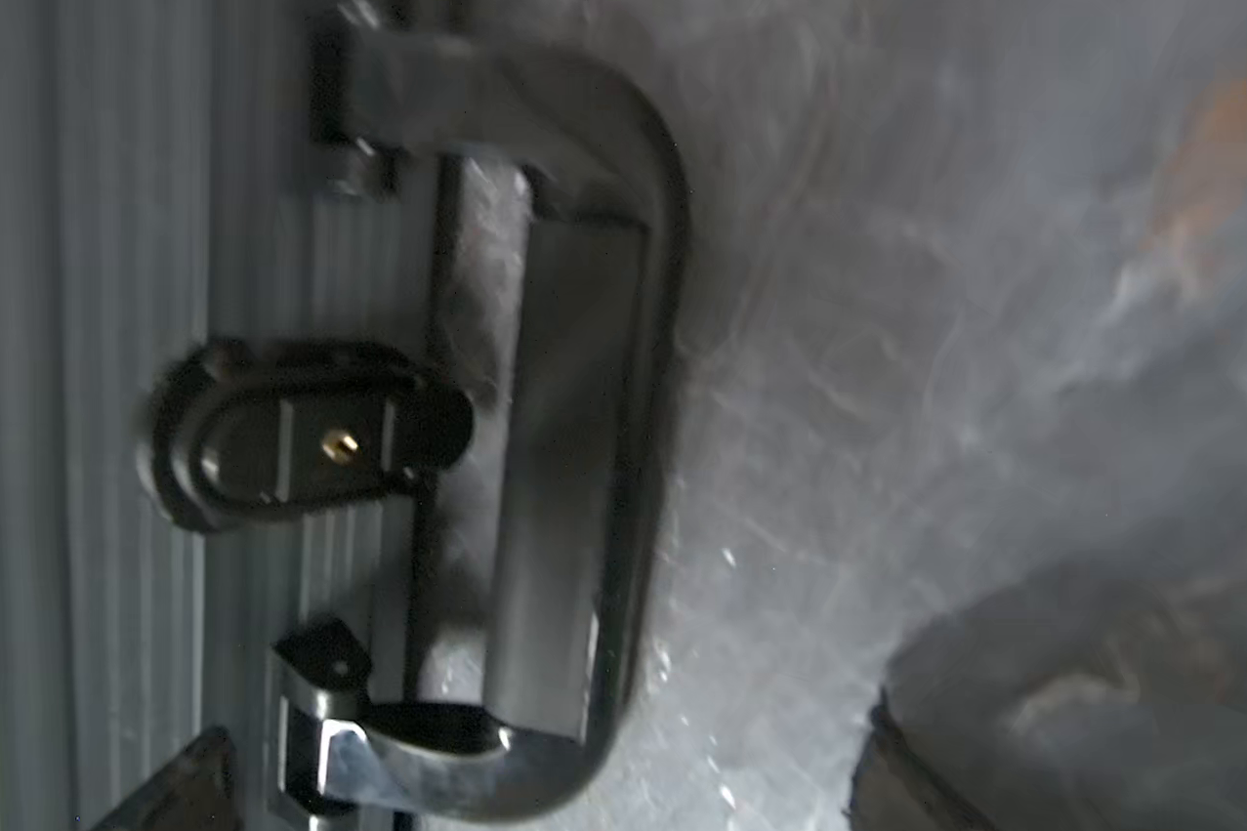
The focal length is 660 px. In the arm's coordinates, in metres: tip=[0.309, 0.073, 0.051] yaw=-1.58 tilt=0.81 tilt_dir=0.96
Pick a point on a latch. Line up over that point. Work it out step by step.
Latch: at (302, 431)
Spot straight below the gripper: (699, 666)
Offset right in the image ≈ -0.051 m
Offset up in the image ≈ 0.042 m
Image right, in the arm's axes = (cos(yaw), sin(yaw)) = (cos(-1.58), sin(-1.58)) = (-0.009, -1.000)
Image up, in the arm's axes = (-sin(yaw), cos(yaw)) = (1.000, -0.009)
Move = offset right · image right + offset up · image up = -0.051 · (-0.009, -1.000) + 0.042 · (1.000, -0.009) = (0.042, 0.051) m
New position = tip + move = (0.309, 0.073) + (0.042, 0.051) = (0.351, 0.124) m
Distance to move = √(0.042² + 0.051²) = 0.066 m
Lined up already (within 0.02 m)? 0.066 ≥ 0.02, so no
